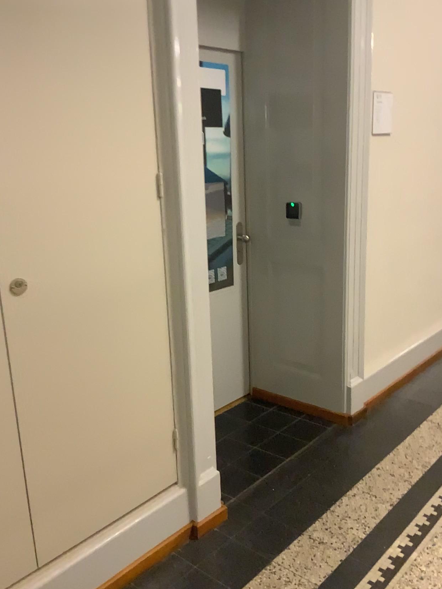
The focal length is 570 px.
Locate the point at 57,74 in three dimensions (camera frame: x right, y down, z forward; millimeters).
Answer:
(-454, -611, 1582)

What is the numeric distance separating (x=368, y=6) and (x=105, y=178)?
175cm

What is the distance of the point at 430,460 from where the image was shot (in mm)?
2713

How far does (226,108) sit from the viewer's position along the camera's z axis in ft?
10.2

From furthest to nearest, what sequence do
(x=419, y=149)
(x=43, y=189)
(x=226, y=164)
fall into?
(x=419, y=149)
(x=226, y=164)
(x=43, y=189)

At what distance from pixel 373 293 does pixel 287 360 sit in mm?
624

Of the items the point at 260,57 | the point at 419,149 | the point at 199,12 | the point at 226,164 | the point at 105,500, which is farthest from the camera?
the point at 419,149

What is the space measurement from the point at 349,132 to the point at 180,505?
1882 mm

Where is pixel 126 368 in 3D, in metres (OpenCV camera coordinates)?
(-0.32, 0.25, 1.95)

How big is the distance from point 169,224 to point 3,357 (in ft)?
2.34

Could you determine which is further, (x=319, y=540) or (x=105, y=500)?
(x=319, y=540)

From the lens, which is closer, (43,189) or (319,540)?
(43,189)

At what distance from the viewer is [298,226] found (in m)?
3.06

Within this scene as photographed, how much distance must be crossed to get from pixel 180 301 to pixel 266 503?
3.30ft

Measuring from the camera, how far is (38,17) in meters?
1.52

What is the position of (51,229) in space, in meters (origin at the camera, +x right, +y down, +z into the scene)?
(-0.49, -0.19, 1.65)

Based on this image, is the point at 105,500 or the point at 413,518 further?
the point at 413,518

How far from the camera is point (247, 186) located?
10.4 ft

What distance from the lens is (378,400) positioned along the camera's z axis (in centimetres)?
334

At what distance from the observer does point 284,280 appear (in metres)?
3.20

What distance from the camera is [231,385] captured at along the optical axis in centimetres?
342

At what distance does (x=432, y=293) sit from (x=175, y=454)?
97.2 inches

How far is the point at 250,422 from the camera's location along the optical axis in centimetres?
319
